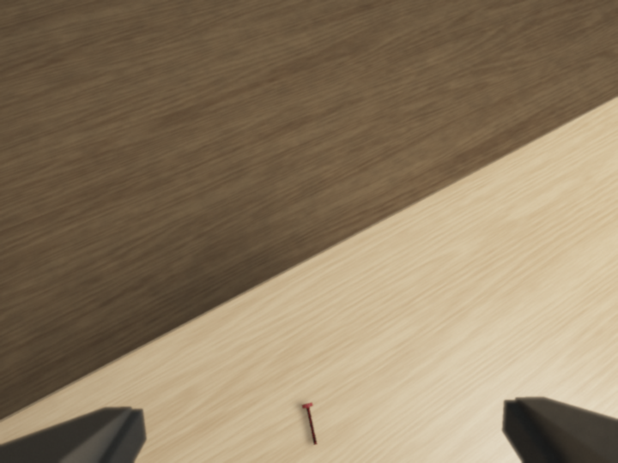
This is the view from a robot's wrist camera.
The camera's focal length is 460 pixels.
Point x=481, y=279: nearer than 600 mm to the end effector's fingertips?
Yes
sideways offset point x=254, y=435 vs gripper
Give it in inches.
1.5 in left.
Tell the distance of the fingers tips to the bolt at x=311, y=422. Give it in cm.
The fingertips are 22.3 cm from the bolt at x=311, y=422.
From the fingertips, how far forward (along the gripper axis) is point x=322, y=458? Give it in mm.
I'd say 174 mm.
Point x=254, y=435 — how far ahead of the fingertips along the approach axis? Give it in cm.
17.8 cm from the fingertips.
